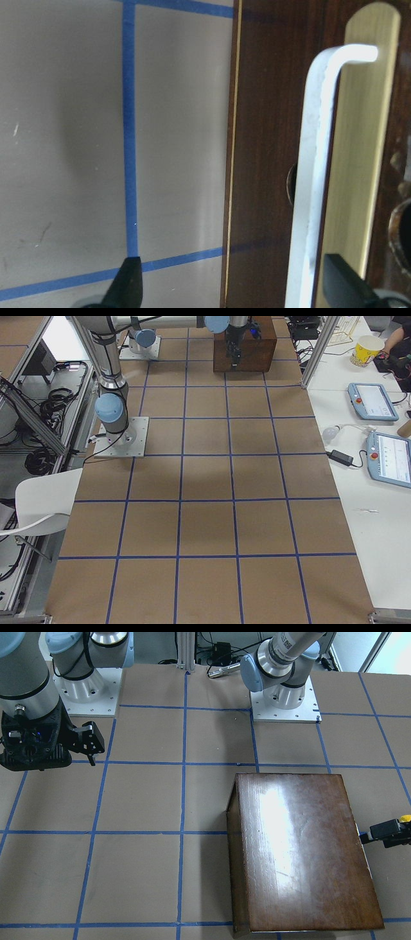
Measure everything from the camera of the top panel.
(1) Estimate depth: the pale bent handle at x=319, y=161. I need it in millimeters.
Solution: 143 millimeters
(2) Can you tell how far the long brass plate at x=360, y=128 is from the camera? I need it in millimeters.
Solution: 149 millimeters
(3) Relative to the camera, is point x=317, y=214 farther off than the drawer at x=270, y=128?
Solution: Nope
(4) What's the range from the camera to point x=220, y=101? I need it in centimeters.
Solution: 28.9 centimeters
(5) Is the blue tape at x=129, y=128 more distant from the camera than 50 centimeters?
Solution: Nope
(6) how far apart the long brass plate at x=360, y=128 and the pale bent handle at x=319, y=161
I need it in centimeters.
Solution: 2.9 centimeters
